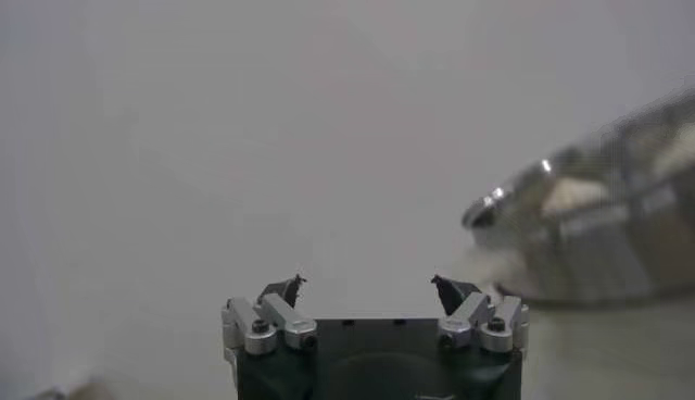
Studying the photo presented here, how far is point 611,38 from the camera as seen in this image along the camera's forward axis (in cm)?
61.2

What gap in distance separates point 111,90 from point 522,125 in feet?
2.349

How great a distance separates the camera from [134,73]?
613mm

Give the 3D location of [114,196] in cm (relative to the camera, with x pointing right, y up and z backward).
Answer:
(-40.8, 0.9, -61.5)

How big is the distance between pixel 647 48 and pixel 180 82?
81.4 centimetres

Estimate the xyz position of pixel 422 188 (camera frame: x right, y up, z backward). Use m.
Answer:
(0.128, 0.022, -0.622)

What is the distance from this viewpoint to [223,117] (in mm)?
616

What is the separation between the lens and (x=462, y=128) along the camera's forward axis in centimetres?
61.6

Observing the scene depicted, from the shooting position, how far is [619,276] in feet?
0.793

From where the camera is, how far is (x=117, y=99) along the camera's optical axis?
613mm

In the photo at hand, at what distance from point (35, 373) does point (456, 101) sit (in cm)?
86.8

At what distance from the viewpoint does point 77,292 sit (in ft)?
2.019

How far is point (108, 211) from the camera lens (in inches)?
24.21

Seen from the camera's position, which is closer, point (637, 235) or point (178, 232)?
point (637, 235)

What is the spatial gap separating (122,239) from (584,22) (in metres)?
0.885

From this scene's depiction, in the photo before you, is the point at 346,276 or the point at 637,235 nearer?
the point at 637,235

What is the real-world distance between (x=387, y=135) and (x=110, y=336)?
59.6 cm

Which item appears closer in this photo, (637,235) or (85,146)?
(637,235)

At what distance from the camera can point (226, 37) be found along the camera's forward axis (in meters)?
0.612

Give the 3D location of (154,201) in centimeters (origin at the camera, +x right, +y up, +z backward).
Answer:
(-33.8, 0.0, -61.7)

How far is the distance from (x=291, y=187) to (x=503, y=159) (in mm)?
372
